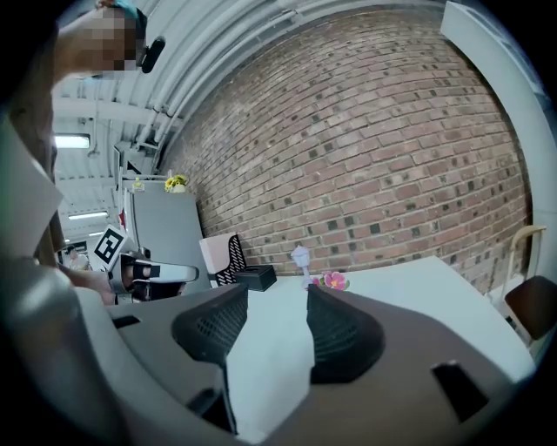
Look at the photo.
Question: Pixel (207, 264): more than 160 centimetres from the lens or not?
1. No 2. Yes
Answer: 1

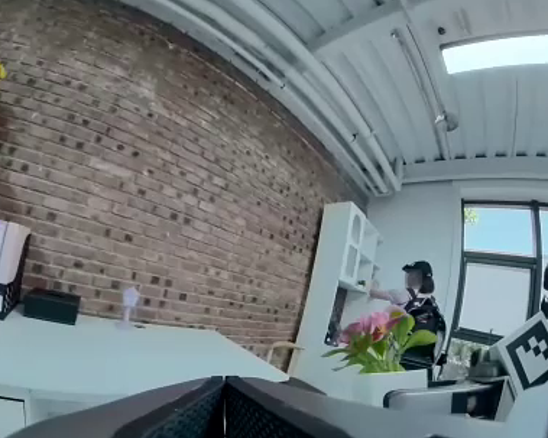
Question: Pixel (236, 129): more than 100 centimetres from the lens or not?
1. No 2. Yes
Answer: 2

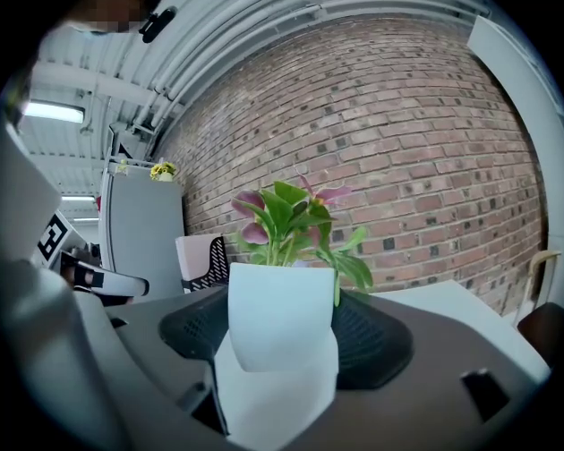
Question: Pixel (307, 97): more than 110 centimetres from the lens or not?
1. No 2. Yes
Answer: 1

